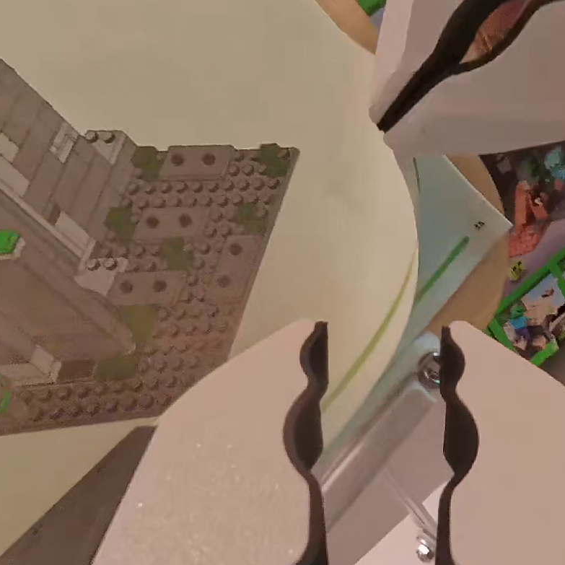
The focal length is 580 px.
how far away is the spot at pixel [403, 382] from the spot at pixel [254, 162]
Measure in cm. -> 7.8 centimetres.
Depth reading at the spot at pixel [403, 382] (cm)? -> 17.1 centimetres.
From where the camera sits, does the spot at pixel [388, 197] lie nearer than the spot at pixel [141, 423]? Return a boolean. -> False
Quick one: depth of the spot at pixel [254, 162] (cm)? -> 18.3 centimetres.
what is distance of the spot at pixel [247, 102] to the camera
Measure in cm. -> 18.6 centimetres.
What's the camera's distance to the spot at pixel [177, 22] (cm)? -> 18.5 centimetres.
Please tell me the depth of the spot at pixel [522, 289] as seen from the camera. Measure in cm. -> 34.2 centimetres.
